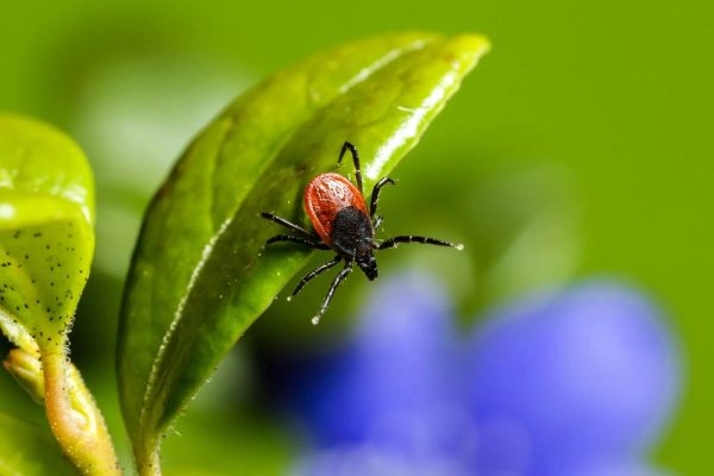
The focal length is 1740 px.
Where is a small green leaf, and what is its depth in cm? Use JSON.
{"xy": [250, 180], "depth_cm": 4.7}
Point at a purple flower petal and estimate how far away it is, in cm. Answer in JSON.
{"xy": [570, 379], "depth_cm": 8.1}
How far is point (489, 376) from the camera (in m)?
0.082
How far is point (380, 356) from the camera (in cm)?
8.0
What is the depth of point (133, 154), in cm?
8.0
